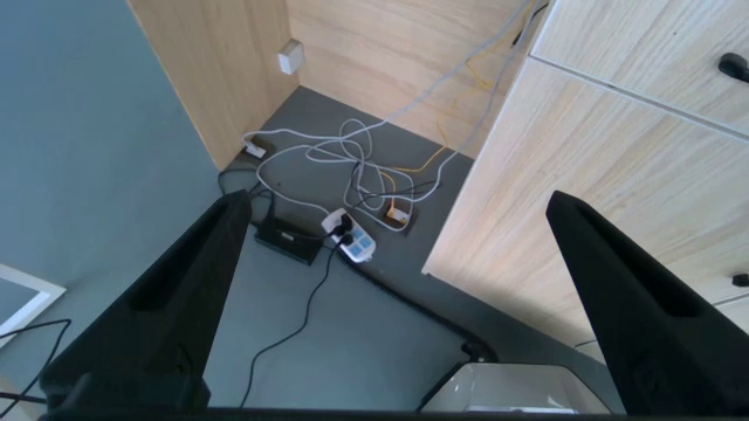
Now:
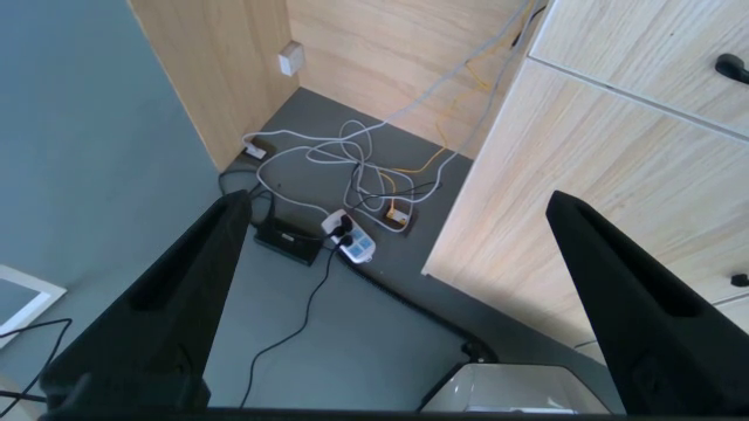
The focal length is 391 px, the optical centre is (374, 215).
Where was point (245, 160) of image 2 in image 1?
[244, 159]
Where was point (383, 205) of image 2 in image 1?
[383, 204]
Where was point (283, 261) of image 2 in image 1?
[283, 260]
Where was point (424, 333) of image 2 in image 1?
[424, 333]
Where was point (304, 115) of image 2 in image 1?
[304, 114]
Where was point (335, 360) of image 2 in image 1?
[335, 360]
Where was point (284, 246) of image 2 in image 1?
[285, 245]
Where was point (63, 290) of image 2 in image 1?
[63, 289]
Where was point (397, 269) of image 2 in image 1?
[397, 268]
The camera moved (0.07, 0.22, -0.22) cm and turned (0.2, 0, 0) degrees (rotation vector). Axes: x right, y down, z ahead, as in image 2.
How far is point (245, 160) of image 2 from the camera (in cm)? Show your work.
Same point in image 1: (244, 159)
Lens distortion: small
Corrected for the turn = (244, 159) rotated by (-0.2, 0, 0) degrees = (244, 160)
Disparity in x = 244 − 245 = -1 px, too small to triangulate
Depth ≈ 120.4 cm
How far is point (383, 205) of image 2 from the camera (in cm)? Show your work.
Same point in image 1: (383, 204)
Lens distortion: small
Corrected for the turn = (383, 204) rotated by (-0.2, 0, 0) degrees = (383, 205)
Disparity in x = 383 − 383 = 0 px, too small to triangulate
Depth ≈ 116.5 cm
